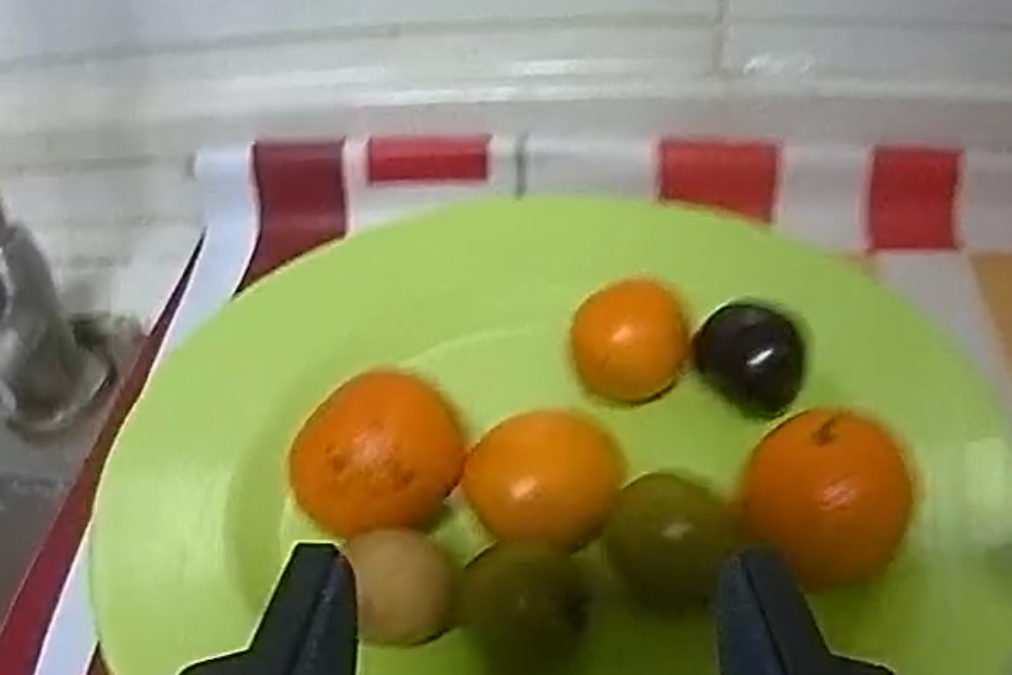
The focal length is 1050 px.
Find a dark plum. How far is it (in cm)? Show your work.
Pixel: (753, 356)
Endpoints: (706, 318), (801, 390)
Size in pixels = sqrt((801 - 706)^2 + (390 - 318)^2) = 119 px
Actual size: about 3.1 cm
Depth = focal length * actual size / size in pixels = 1050 * 3.1 / 119 = 27.4 cm
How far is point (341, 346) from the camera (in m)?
0.287
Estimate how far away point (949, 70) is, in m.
0.343
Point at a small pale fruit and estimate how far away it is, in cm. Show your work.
Pixel: (400, 586)
Endpoints: (393, 532), (415, 644)
Size in pixels = sqrt((415 - 393)^2 + (644 - 532)^2) = 114 px
Actual size: about 2.4 cm
Depth = focal length * actual size / size in pixels = 1050 * 2.4 / 114 = 22.1 cm
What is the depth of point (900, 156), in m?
0.343
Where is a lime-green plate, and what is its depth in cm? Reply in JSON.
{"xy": [205, 513], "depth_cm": 23.7}
